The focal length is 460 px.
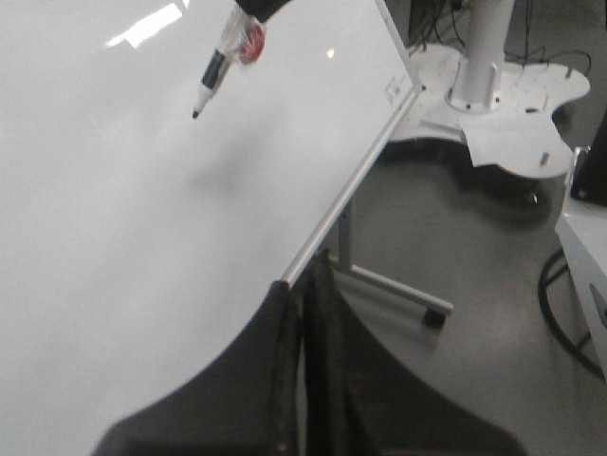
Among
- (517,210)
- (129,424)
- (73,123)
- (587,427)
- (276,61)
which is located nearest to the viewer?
(129,424)

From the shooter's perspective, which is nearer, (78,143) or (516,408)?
(78,143)

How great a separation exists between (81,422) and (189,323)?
4.34 inches

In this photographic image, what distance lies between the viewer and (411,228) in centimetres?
160.1

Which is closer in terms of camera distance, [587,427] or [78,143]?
[78,143]

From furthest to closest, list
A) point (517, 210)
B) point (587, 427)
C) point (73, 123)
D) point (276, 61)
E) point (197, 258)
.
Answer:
point (517, 210) → point (587, 427) → point (276, 61) → point (197, 258) → point (73, 123)

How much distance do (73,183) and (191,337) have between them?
0.547ft

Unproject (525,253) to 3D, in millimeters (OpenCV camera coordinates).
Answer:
(711, 148, 1504)

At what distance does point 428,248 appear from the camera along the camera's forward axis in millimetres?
1532

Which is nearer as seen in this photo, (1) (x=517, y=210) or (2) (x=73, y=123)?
(2) (x=73, y=123)

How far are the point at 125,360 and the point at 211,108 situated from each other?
0.239 m

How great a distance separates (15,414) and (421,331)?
114.1cm

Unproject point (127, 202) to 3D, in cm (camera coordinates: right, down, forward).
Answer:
(-14.9, -0.3, 39.3)

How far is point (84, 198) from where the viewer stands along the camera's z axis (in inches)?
14.56

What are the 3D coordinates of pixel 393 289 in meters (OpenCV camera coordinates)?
(0.251, 0.232, 1.313)

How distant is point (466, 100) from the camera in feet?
6.507

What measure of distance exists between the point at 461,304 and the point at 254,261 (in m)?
1.052

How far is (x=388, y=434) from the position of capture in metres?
0.060

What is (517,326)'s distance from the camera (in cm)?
131.7

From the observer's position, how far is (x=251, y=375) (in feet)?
0.250

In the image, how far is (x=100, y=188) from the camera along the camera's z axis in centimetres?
37.9

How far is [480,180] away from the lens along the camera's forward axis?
1757mm

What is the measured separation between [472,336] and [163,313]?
1.100 meters
